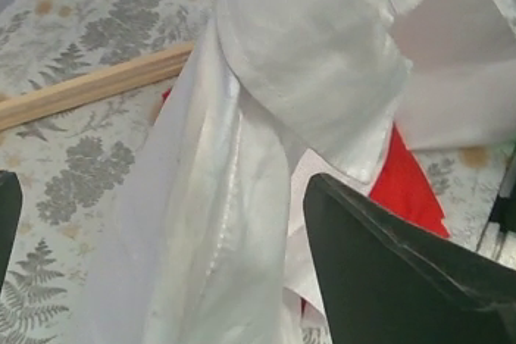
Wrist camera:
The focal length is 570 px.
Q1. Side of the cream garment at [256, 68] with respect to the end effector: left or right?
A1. right

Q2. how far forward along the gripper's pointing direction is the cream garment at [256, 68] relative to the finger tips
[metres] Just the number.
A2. 0.039

